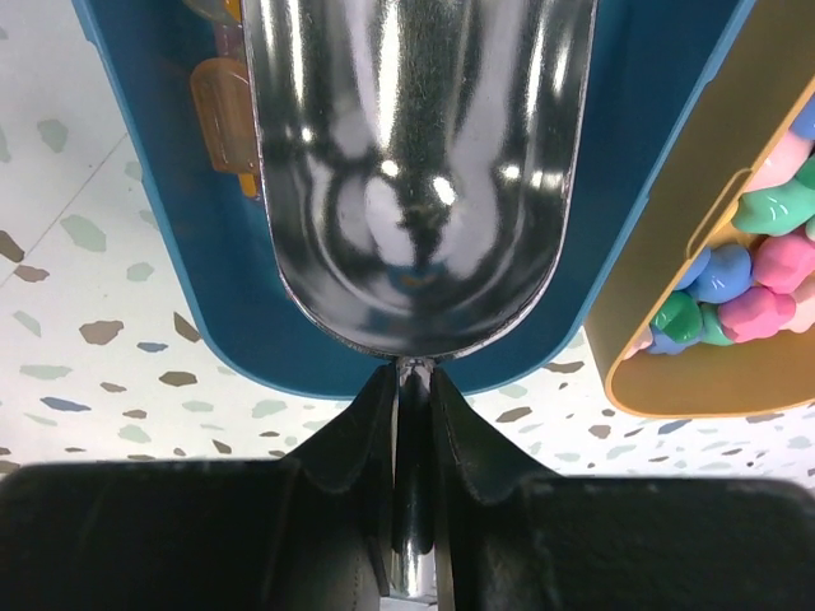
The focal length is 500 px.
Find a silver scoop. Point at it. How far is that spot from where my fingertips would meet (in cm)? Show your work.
Where the fingertips would meet: pixel (412, 373), depth: about 14.9 cm
Silver scoop: pixel (417, 121), depth: about 10.4 cm
Ahead = object depth - fingertip depth = 10.4 - 14.9 = -4.5 cm
Right of the fingertips: about 0.1 cm
Down from the fingertips: about -5.8 cm
Straight-line distance = sqrt(ahead^2 + right^2 + down^2) = sqrt((-4.5)^2 + 0.1^2 + (-5.8)^2) = 7.3 cm
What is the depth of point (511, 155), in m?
0.11
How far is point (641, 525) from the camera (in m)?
0.03
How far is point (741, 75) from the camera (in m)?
0.10
